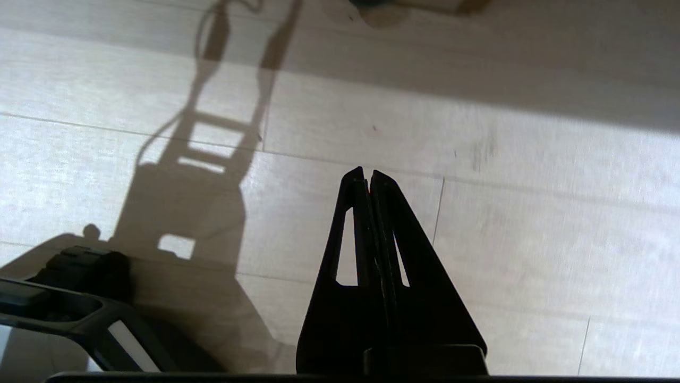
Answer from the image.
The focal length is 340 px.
Estimate the distance between the camera and the point at [604, 348]. Use metres.
0.545 meters

What is the Euclidean distance between the point at [584, 178] and the point at [125, 320]? Use metres.
0.652 meters

Estimate how far from the lens the point at [325, 102] is. Use metres.
0.518 meters

Is the point at [19, 67] in excess of 0.2 meters from the lens?
yep

How far from the camera would you say the point at [68, 99] is? Use metres.
0.513 meters

Could you estimate how far the point at [584, 178] is from the camera? Use metres.
0.534 meters

Not the pixel distance, the real one: how far is the point at [68, 99] from the point at [19, 67]? Use metres.
0.083 meters

